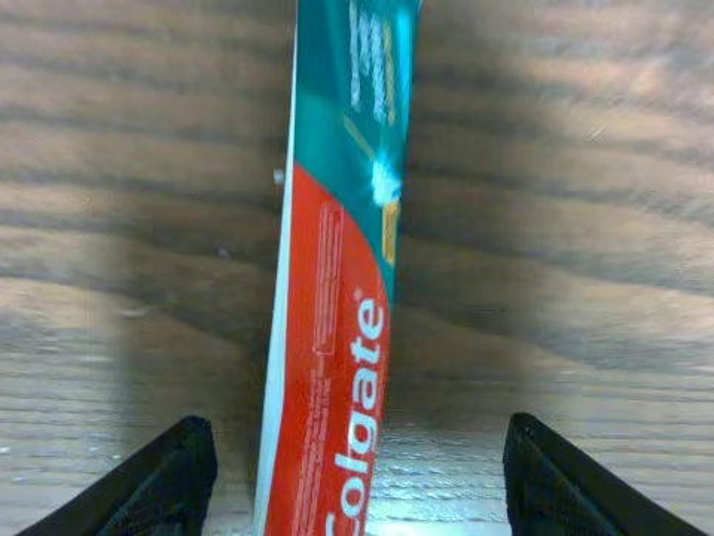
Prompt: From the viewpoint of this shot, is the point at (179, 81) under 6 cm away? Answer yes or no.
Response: No.

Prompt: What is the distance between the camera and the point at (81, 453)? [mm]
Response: Around 105 mm.

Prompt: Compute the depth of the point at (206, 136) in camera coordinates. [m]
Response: Around 0.104 m.

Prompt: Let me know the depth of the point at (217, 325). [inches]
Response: Around 4.2 in.

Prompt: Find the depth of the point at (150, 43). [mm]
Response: Around 103 mm.

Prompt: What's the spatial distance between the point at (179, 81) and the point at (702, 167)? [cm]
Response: Around 11.9 cm.

